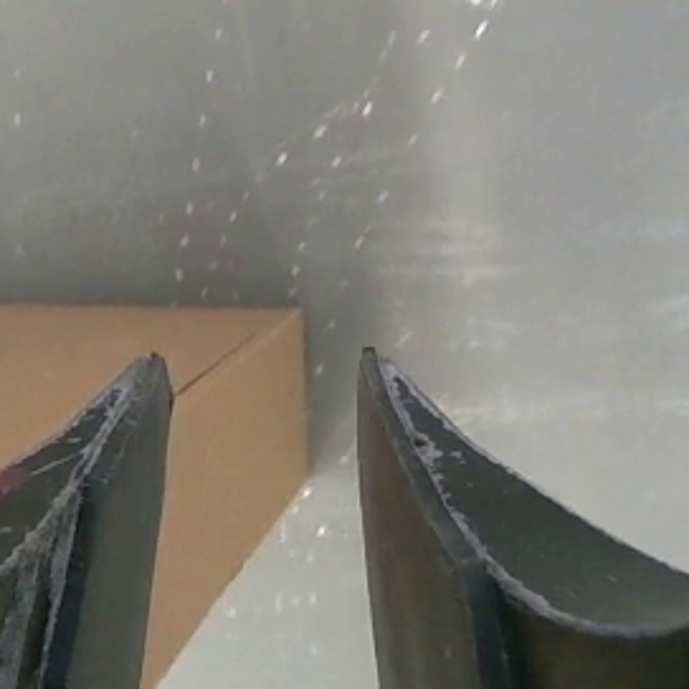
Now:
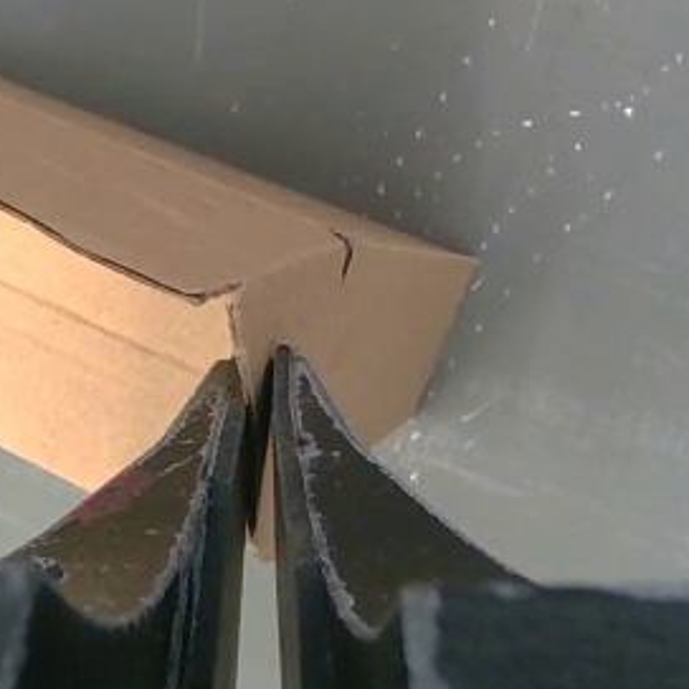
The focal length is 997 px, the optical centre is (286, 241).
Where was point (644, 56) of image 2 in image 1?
[360, 51]
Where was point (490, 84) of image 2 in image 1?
[233, 135]
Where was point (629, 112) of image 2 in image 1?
[369, 109]
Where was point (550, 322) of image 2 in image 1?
[382, 338]
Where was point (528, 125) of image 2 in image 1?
[284, 159]
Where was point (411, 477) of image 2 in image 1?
[320, 531]
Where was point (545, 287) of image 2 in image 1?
[364, 307]
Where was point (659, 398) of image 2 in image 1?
[510, 371]
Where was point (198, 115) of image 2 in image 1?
out of view
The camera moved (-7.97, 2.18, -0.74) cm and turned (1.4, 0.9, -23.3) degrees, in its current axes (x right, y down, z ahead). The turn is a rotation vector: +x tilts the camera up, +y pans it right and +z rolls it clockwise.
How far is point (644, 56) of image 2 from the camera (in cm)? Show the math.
Match in image 1: (360, 51)
Lens distortion: small
Without the rotation = (360, 51) rotated by (-1.4, -0.9, 23.3) degrees = (408, 117)
Disparity in x = 408 - 644 = -236 px
Pixels from centre = 408 - 286 = 122 px
Depth = (focal length × move right - pixels from centre × move ahead) / disparity = (997 × (-7.97) - 122 × (-0.74)) / (-236) = (-7946.09 - (-90.28)) / (-236) = -7855.81 / (-236) = 33.3 cm
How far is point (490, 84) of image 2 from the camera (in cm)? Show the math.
Match in image 1: (233, 135)
Lens distortion: small
Without the rotation = (233, 135) rotated by (-1.4, -0.9, 23.3) degrees = (259, 143)
Disparity in x = 259 - 490 = -231 px
Pixels from centre = 259 - 286 = -27 px
Depth = (focal length × move right - pixels from centre × move ahead) / disparity = (997 × (-7.97) - (-27) × (-0.74)) / (-231) = (-7946.09 - 19.98) / (-231) = -7966.07 / (-231) = 34.5 cm
